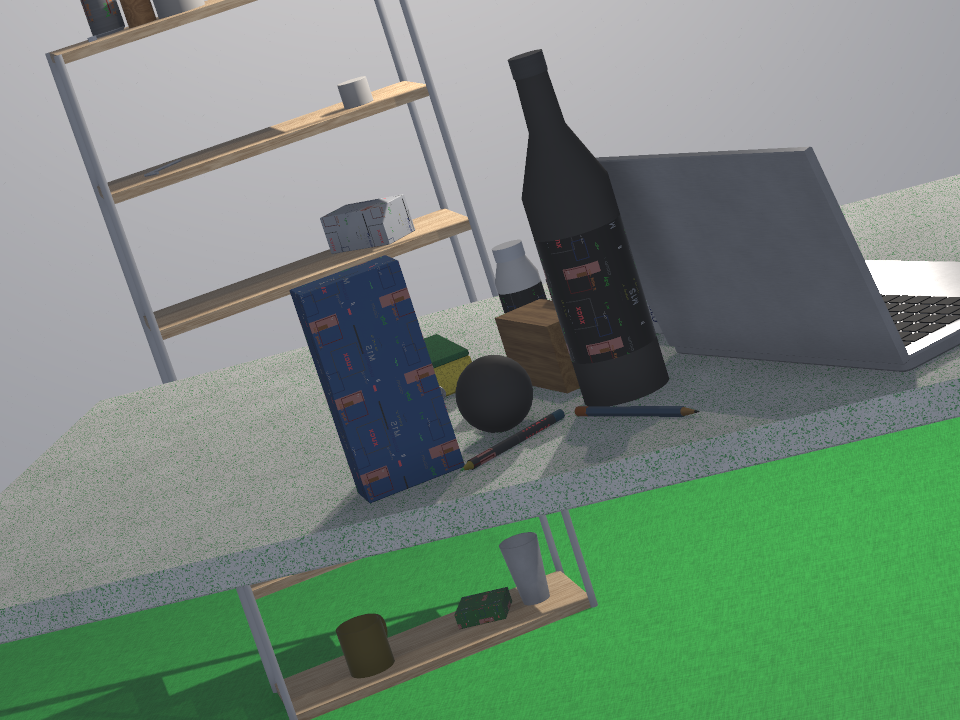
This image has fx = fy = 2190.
### Depth estimate for the pen near (514, 440), please. Answer in m. Tell me briefly.
Around 1.82 meters.

### depth of the ball near (494, 393)
Answer in m. Tell me briefly.
1.84 meters from the camera.

### How much distance separates the camera from the pencil near (634, 411) in m? Answer in a sentence.
The depth is 1.79 meters.

### Would you say pixel (191, 170) or the bottle near (584, 251) is farther from the camera? Tell me briefly.
Pixel (191, 170).

### depth check: pixel (116, 322) vs pixel (181, 406), which is farther
Answer in a sentence.
It would be pixel (116, 322).

### depth check: pixel (671, 174) beyond pixel (94, 316)?
No

